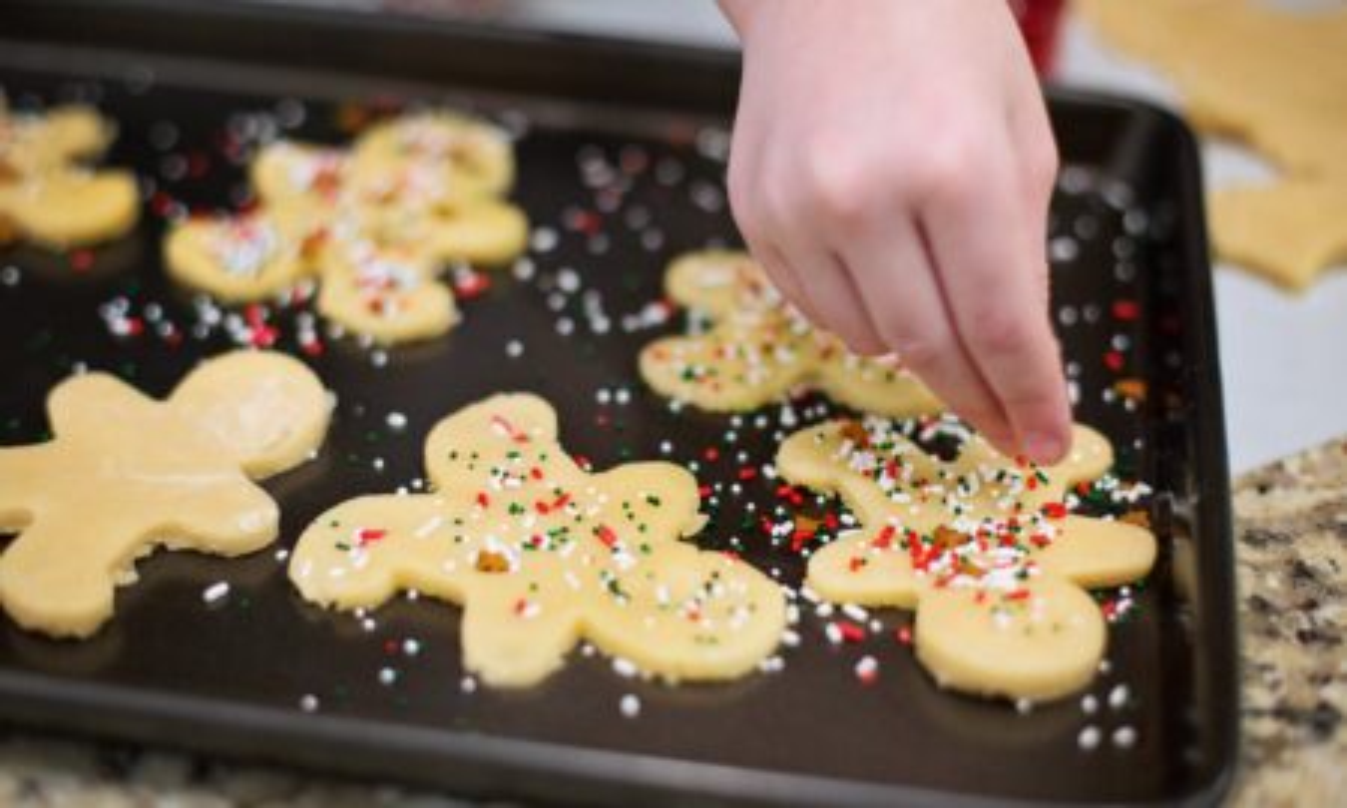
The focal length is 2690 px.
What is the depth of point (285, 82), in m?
0.671
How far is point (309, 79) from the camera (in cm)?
67.1
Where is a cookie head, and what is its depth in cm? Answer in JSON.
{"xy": [255, 408], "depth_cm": 54.3}
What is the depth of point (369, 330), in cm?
57.6
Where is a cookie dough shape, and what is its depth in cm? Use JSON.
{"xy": [549, 558], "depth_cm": 50.6}
